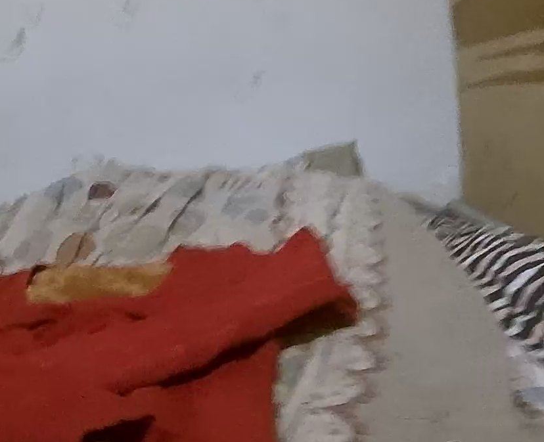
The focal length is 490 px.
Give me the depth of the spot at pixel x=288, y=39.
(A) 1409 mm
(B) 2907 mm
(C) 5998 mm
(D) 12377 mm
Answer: A
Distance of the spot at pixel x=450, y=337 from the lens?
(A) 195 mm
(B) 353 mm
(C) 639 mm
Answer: B
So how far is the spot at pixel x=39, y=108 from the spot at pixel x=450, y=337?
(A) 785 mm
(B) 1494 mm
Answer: B
